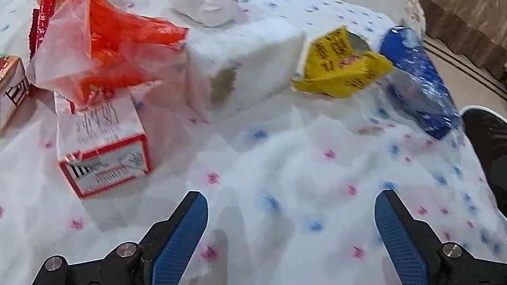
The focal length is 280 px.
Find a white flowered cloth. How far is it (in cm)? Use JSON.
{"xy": [284, 168], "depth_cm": 16.0}
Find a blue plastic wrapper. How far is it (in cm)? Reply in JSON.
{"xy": [420, 82], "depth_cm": 20.1}
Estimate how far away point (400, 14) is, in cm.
76.1
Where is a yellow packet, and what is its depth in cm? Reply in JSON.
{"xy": [341, 64], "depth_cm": 18.3}
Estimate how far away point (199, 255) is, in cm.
11.4
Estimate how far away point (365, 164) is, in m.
0.177
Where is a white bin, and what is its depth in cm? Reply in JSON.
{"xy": [490, 135], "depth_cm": 34.3}
